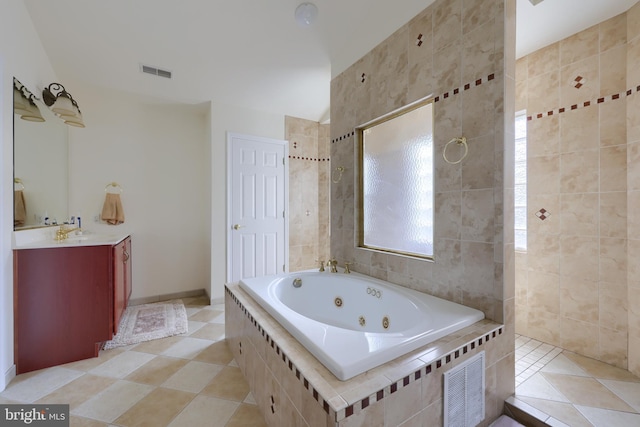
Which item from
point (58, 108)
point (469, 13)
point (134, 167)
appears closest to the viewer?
point (469, 13)

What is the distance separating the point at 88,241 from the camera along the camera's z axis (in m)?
2.05

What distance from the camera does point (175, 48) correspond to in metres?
2.30

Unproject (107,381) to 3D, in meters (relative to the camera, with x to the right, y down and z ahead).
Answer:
(-1.32, 1.05, 1.71)

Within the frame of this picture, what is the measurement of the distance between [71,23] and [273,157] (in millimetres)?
2006

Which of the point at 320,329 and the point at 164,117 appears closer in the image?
the point at 320,329

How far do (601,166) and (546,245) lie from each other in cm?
62

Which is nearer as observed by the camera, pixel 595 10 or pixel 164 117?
pixel 595 10

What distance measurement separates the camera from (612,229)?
1750mm

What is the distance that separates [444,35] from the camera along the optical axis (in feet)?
5.27

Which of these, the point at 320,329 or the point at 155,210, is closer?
the point at 320,329

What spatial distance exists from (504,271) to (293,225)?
8.52 feet

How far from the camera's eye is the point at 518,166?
88.1 inches

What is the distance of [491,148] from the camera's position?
1.40 metres

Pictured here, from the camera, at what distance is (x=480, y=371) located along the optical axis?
1238 mm

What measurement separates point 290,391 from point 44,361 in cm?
190

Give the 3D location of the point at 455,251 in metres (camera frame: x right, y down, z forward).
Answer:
(0.78, 0.22, 1.58)

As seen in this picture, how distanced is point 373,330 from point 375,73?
6.13ft

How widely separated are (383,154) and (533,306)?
5.41ft

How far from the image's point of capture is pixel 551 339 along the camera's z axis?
2.02 m

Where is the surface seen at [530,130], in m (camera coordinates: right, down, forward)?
(1.64, -0.64, 2.13)

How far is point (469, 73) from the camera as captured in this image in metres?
1.49

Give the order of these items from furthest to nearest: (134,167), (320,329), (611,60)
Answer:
(134,167) > (611,60) > (320,329)
